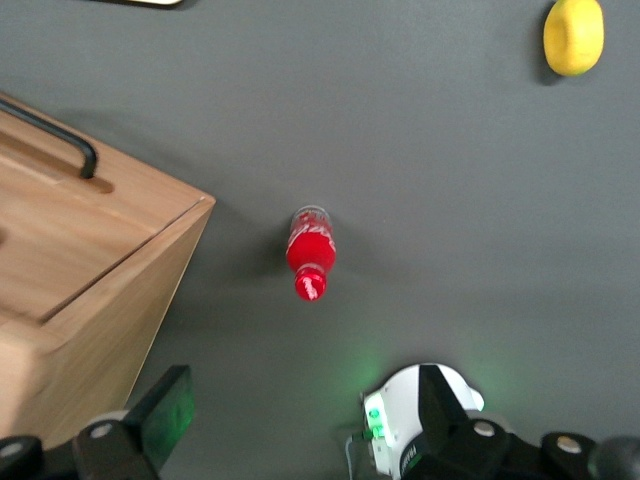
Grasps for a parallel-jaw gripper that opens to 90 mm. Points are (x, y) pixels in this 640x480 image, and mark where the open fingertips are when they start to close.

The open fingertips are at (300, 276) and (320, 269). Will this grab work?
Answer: No

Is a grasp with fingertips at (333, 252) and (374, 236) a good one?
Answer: No

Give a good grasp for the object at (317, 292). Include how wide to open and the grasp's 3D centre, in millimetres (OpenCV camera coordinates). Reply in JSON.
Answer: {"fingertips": [[284, 274], [337, 272]], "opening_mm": 49, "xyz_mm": [-13, 31, 360]}

